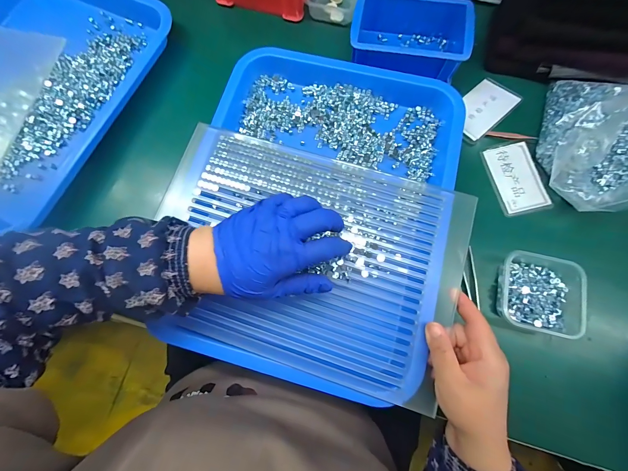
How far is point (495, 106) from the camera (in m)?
0.371
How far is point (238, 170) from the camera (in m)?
0.305
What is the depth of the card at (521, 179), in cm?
34.9
